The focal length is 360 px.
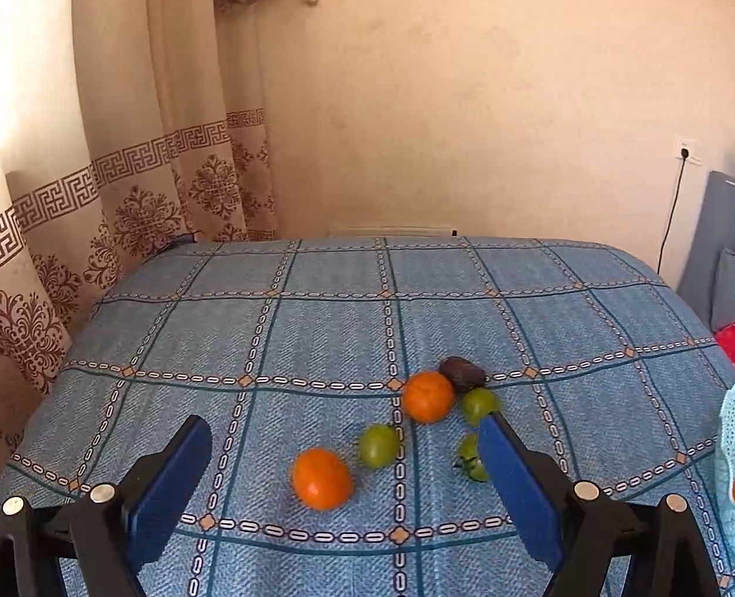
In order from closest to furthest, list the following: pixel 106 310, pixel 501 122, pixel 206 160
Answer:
pixel 106 310 → pixel 206 160 → pixel 501 122

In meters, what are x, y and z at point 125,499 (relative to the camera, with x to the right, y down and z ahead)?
(-0.054, 0.045, 0.058)

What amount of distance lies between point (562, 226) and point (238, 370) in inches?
46.98

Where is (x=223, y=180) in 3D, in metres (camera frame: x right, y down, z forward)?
(-0.303, -0.257, 0.696)

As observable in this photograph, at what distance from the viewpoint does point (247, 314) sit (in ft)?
1.197

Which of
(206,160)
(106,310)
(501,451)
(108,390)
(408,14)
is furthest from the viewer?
(408,14)

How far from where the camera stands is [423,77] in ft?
2.961

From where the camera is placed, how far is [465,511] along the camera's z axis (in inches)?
7.92

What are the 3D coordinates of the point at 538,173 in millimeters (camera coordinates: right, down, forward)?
(561, -411, 1032)

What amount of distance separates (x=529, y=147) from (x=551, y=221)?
0.274 metres

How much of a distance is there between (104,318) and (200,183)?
1.379 ft

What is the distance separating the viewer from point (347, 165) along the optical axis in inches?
41.80

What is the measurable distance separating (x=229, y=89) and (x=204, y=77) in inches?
13.00

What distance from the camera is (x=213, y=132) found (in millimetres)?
635

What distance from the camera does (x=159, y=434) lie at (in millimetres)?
238

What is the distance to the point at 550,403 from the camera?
0.271 meters

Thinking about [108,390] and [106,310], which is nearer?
[108,390]

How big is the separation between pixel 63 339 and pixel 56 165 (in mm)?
228

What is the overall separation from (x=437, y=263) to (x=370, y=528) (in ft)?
1.135

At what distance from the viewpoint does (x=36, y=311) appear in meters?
0.269

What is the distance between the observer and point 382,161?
3.454ft

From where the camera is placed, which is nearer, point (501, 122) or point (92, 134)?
point (92, 134)
